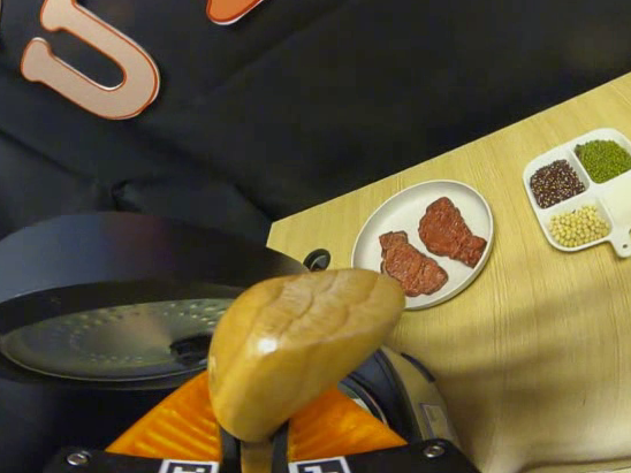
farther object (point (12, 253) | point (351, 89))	point (351, 89)
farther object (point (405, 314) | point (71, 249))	point (405, 314)
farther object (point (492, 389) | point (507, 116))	point (507, 116)
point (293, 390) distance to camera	0.086 m
